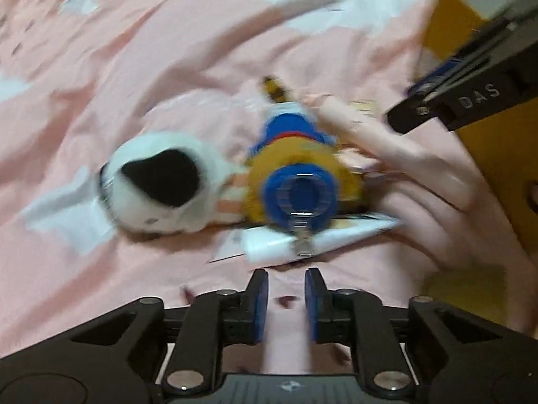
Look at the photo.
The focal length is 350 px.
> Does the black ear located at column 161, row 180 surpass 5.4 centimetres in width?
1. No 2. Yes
1
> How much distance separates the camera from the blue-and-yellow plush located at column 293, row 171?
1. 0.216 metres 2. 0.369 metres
1
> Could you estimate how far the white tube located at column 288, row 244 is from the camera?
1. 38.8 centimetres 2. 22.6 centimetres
2
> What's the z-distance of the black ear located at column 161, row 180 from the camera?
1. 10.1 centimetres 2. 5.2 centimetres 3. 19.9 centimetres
3
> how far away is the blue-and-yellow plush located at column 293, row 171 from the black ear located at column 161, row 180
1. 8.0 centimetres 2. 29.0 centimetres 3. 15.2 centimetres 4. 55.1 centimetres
1
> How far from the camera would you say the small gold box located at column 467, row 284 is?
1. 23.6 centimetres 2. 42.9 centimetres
1
